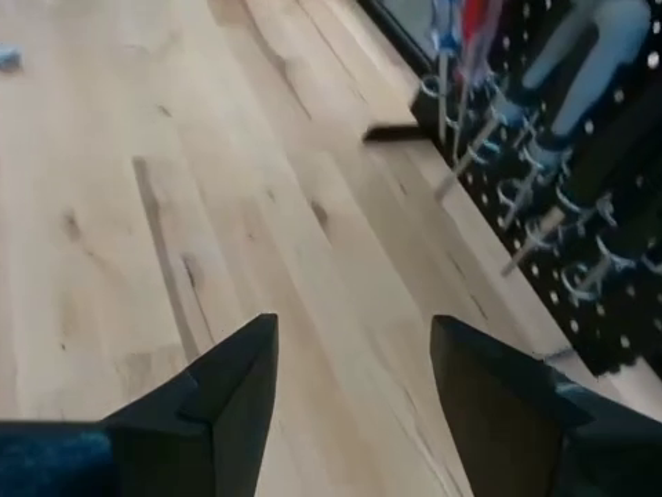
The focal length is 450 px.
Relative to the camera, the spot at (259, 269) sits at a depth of 326 millimetres.
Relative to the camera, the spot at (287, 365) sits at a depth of 289 millimetres.
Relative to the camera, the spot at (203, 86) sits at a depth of 432 millimetres.
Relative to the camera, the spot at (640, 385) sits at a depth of 365 millimetres.
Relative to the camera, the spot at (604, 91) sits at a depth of 240 millimetres.
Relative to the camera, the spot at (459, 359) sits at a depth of 88 millimetres.
